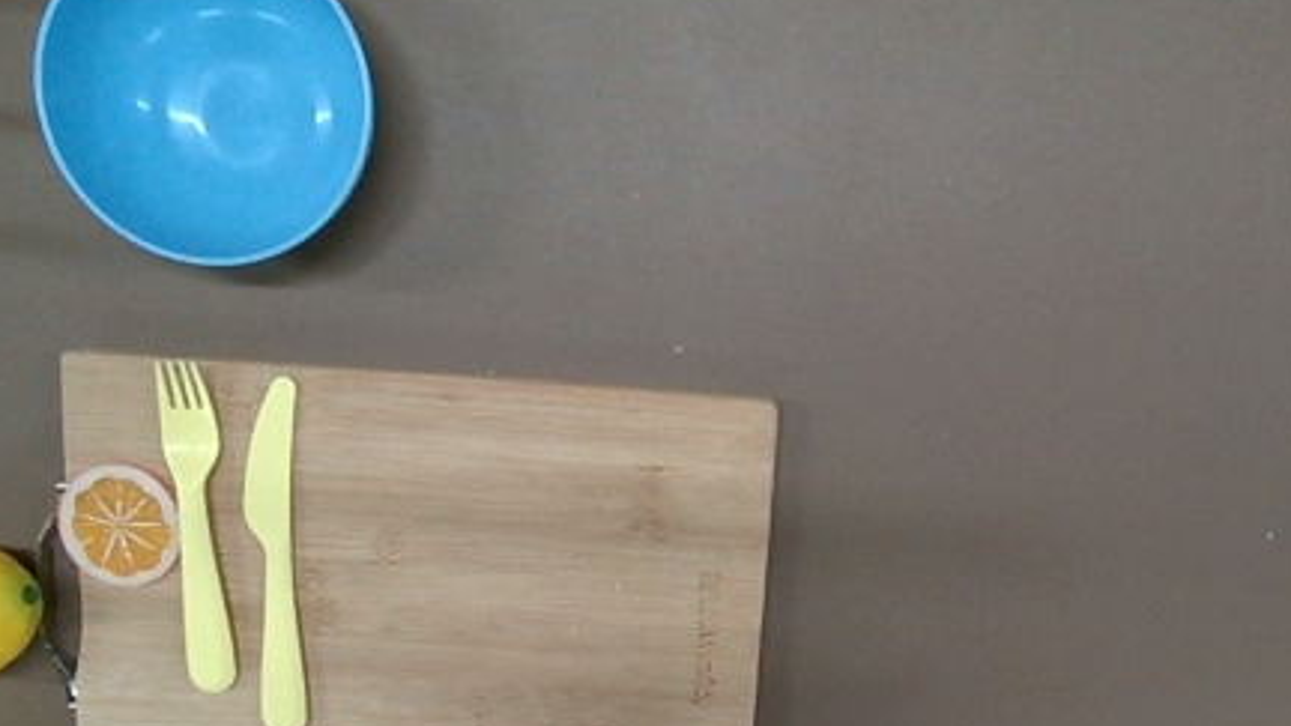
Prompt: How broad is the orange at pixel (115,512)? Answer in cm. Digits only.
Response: 5.5

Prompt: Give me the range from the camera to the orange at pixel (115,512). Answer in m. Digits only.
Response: 0.537

